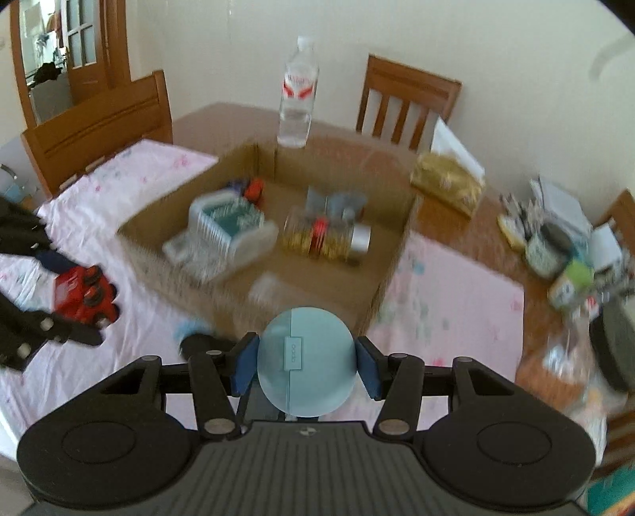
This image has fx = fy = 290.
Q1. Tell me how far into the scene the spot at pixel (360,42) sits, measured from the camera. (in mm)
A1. Roughly 939 millimeters.

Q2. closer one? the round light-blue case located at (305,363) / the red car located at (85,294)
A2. The round light-blue case is in front.

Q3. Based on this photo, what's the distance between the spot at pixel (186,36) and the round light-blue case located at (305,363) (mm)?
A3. About 1852 millimeters.

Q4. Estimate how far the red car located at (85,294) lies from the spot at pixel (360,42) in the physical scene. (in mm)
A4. Just about 1297 millimeters.

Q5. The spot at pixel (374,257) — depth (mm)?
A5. The camera is 348 millimeters from the spot at pixel (374,257).

